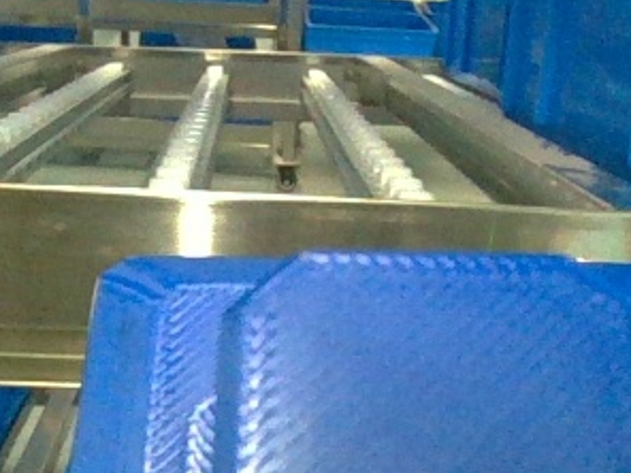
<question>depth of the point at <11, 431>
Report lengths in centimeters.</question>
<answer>121.7</answer>
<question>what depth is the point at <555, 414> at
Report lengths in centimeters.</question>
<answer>6.3</answer>
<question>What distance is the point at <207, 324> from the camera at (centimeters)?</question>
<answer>7.2</answer>
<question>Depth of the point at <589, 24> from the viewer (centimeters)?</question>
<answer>61.5</answer>
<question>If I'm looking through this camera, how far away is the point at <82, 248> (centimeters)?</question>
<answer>38.3</answer>
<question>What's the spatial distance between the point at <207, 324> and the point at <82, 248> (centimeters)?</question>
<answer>32.5</answer>
